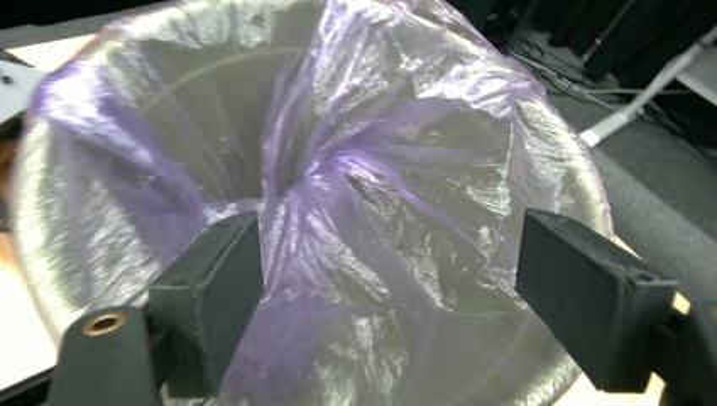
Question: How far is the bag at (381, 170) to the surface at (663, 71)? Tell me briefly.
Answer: It's about 1.836 metres.

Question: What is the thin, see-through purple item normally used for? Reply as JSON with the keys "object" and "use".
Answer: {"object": "plastic bag", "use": "lining a bin and holding trash"}

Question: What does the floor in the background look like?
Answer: The floor is dark grey and looks like carpet.

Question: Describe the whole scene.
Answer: Two black gripper fingers reach in over a round, open container lined with a translucent purple plastic bag. The bag is gathered into a twist near the middle. Behind the container are a grey floor, some cables and a pale leg of some equipment or furniture.

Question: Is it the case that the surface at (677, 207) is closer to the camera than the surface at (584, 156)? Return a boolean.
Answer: False

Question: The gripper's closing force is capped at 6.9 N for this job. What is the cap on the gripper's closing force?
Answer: 6.9 N

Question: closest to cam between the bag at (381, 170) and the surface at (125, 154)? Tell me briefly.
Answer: The surface at (125, 154), I think.

